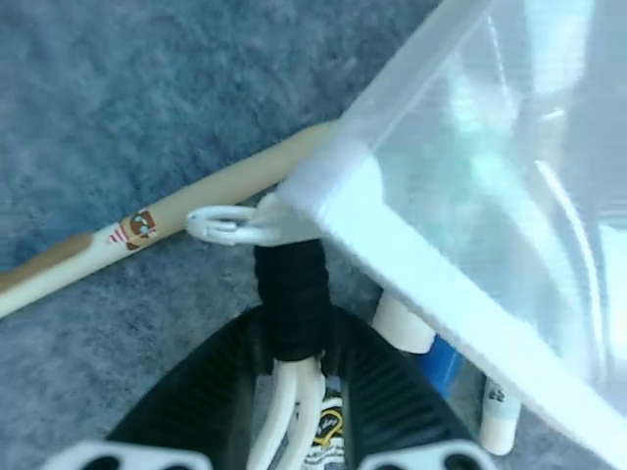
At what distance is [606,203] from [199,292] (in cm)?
13.4

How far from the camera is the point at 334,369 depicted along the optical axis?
0.114 metres

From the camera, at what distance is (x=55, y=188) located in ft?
0.441

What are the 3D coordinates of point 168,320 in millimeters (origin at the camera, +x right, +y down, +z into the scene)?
(-50, 28, 143)

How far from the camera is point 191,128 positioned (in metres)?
0.133

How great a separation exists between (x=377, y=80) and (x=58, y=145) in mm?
97

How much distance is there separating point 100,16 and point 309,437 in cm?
13.1

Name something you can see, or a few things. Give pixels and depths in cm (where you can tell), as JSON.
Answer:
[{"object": "pencil", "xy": [148, 230], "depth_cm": 12.9}, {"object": "black-tipped pen", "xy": [201, 203]}]

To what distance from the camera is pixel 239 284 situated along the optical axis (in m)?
0.142

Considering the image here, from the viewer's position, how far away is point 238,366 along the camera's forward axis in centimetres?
10.0

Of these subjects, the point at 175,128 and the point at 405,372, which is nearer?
the point at 405,372

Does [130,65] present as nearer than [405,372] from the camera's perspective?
No

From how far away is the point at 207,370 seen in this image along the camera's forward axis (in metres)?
0.097

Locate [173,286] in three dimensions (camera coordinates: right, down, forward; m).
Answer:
(-0.048, 0.016, 0.141)

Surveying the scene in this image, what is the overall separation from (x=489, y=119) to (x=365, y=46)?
0.044 meters

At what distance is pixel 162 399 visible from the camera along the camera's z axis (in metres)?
0.087

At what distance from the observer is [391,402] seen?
3.54 inches
